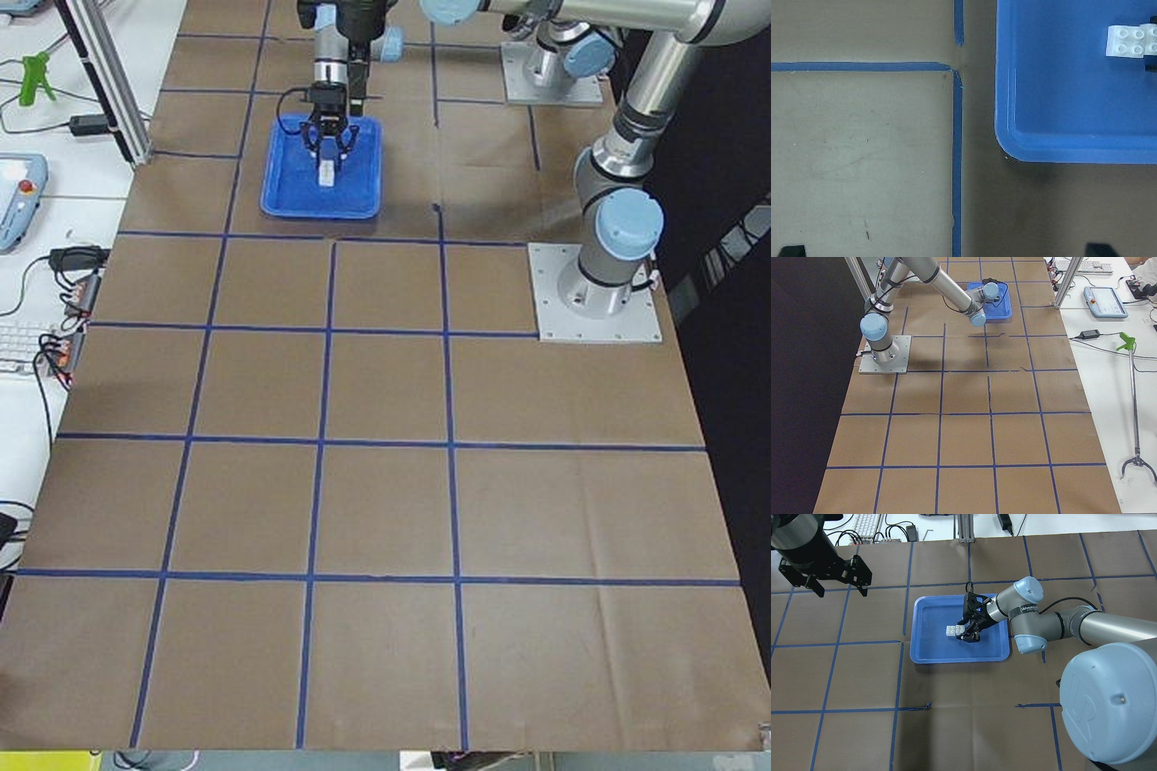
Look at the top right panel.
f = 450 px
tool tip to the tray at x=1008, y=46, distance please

My estimate: 33.7 centimetres.

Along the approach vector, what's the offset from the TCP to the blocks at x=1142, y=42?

The blocks at x=1142, y=42: 32.3 centimetres.

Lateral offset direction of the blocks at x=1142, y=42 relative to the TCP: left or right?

Going by the photo, right.

